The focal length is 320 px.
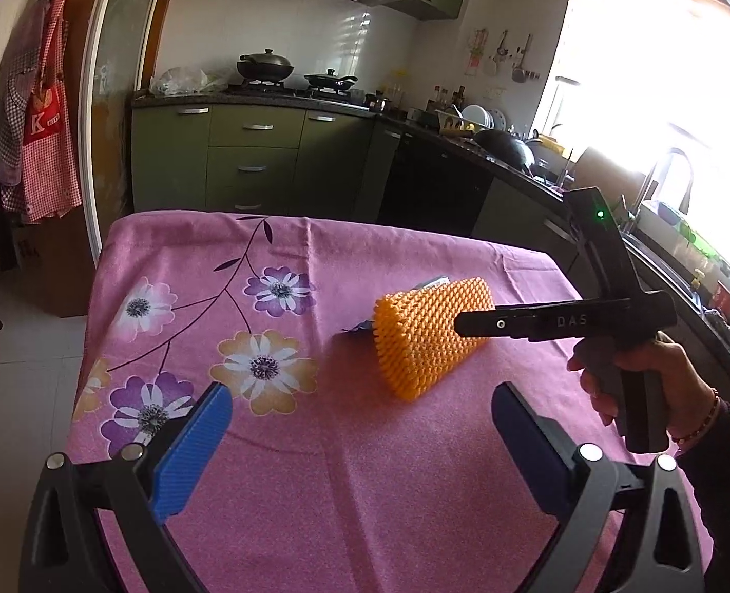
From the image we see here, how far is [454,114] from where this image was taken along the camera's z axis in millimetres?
1334

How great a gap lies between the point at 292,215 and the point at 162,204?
2.359ft

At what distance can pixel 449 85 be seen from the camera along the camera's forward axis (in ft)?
5.27

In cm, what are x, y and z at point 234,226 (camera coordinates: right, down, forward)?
(-13.1, -7.1, 29.4)

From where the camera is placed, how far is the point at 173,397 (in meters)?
0.16

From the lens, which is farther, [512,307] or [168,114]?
[168,114]

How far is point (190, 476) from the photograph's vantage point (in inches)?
2.80

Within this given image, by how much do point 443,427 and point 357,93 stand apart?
194.9cm

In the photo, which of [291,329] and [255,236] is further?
[255,236]

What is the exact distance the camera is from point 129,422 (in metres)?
0.14

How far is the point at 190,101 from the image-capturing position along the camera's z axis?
3.494ft

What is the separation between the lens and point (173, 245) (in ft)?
0.89

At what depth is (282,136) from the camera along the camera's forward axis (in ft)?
4.55

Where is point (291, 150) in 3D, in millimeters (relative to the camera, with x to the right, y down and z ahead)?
(-369, -741, 1455)

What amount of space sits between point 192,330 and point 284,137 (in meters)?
1.46

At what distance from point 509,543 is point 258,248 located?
319mm

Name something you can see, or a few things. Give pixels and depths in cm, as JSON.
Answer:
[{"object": "sleeve", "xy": [426, 341], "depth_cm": 20.9}]

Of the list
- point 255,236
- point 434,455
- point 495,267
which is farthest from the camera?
point 495,267
